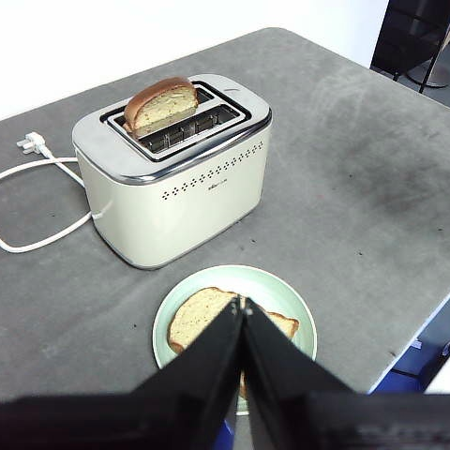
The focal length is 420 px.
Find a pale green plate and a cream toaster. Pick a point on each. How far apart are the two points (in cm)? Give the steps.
Pale green plate: pixel (286, 300), depth ~ 57.4 cm
Cream toaster: pixel (173, 179), depth ~ 48.7 cm
Gap in the image plane ~ 20.7 cm
Depth gap = 57.4 - 48.7 = 8.7 cm
Total distance = sqrt(gap in the image plane**2 + depth gap**2) = sqrt(20.7**2 + 8.7**2) = 22.5 cm
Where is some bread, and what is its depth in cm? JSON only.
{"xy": [198, 314], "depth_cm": 53.2}
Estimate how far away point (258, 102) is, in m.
0.576
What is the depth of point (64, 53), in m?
0.820
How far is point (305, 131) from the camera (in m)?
0.850
